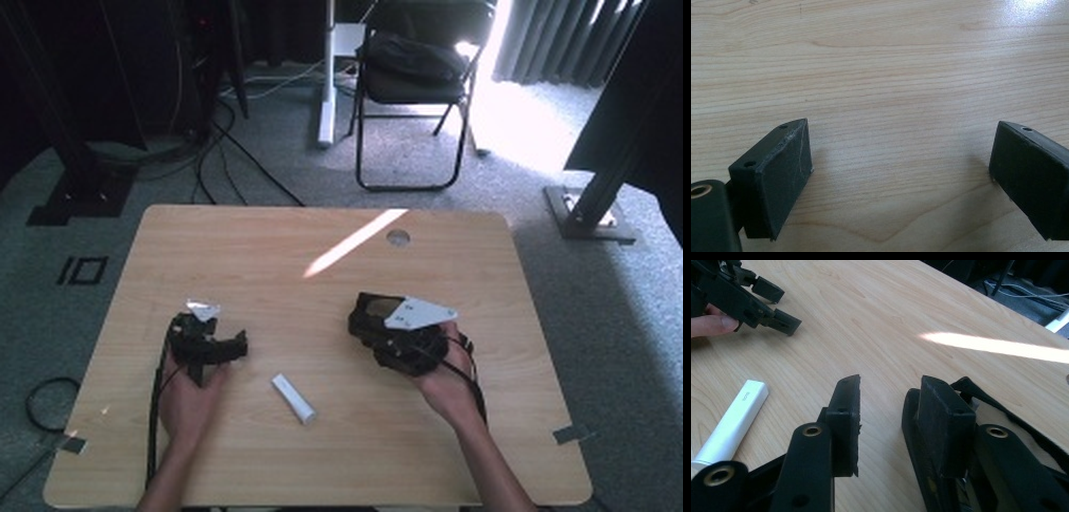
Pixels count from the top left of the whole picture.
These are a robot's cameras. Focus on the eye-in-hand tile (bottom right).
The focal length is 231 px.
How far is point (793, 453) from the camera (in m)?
0.061
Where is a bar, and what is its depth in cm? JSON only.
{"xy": [730, 421], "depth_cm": 20.1}
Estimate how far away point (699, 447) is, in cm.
20.5
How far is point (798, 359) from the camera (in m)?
0.282
